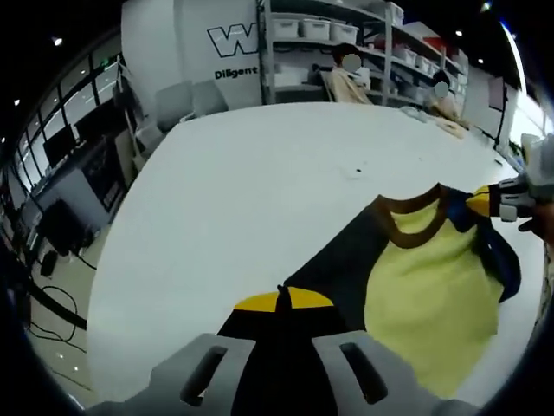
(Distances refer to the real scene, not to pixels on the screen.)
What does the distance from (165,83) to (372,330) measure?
89.86 inches

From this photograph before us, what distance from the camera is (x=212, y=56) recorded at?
1.534 m

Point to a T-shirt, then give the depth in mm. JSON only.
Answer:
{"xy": [424, 277], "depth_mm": 152}

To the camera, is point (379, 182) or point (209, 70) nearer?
point (379, 182)

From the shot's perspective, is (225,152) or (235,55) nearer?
(225,152)

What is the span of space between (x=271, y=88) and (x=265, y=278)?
1.792 metres

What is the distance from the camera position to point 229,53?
157.3 cm

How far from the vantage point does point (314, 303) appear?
3.34 inches

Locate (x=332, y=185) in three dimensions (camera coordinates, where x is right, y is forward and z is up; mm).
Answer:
(83, 288, 36)

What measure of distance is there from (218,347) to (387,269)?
0.180m

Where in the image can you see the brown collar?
(414, 217)

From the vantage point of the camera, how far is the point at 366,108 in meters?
0.725

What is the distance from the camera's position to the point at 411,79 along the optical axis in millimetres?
2107

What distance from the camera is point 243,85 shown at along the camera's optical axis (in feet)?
6.253

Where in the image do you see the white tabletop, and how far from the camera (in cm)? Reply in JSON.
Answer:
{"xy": [260, 182], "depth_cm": 29.9}

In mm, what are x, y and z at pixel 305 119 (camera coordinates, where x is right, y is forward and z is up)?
(78, 550, 291)

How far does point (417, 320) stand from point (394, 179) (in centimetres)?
25.6

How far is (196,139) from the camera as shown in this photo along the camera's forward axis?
47.1 centimetres

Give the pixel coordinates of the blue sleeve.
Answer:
(498, 256)

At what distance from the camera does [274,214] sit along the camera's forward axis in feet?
0.807

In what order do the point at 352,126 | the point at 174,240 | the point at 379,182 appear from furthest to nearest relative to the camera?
1. the point at 352,126
2. the point at 379,182
3. the point at 174,240
